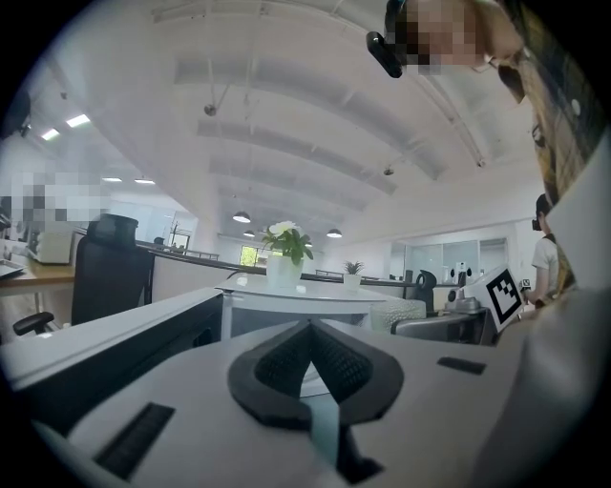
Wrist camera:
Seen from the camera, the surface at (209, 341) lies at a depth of 0.5 ft.
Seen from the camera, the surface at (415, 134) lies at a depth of 6.2 ft.
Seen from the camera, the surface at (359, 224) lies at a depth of 16.5 ft.
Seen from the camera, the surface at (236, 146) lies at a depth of 9.4 ft.
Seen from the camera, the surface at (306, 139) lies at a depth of 8.9 ft.
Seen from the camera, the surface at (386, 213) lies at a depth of 13.7 ft.
